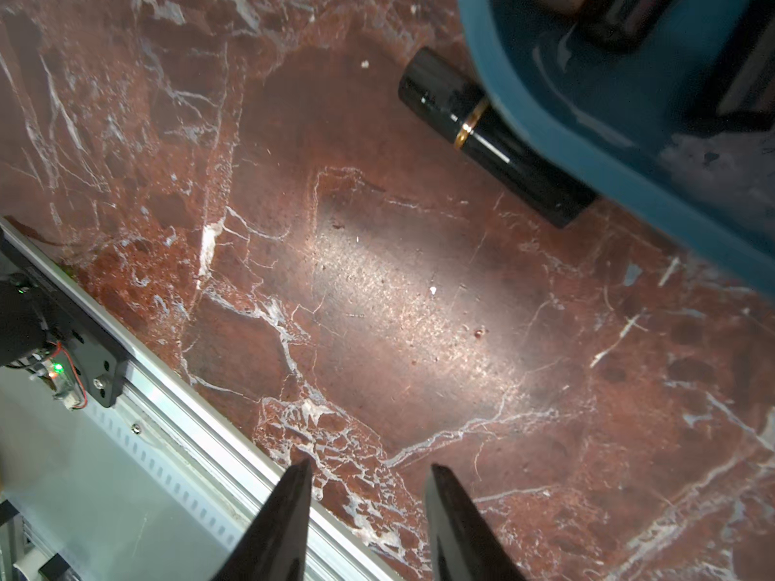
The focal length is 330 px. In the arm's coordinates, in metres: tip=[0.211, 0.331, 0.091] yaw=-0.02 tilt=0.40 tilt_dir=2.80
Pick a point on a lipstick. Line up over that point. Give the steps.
Lipstick: at (490, 135)
Spot straight below the gripper: (430, 343)
Gap right in the picture ≈ 0.018 m
Gap up in the picture ≈ 0.089 m
Picture right, in the arm's axes = (cos(yaw), sin(yaw)) = (cos(-0.02), sin(-0.02)) = (1.000, -0.020)
Picture up, in the arm's axes = (-sin(yaw), cos(yaw)) = (0.020, 1.000)
Move = gap right × picture right + gap up × picture up = 0.018 × (1.000, -0.020) + 0.089 × (0.020, 1.000) = (0.020, 0.089) m
New position = tip + move = (0.211, 0.331) + (0.020, 0.089) = (0.231, 0.420) m
Distance to move = √(0.020² + 0.089²) = 0.091 m
Lined up before the move (within 0.02 m)? 0.091 ≥ 0.02, so no
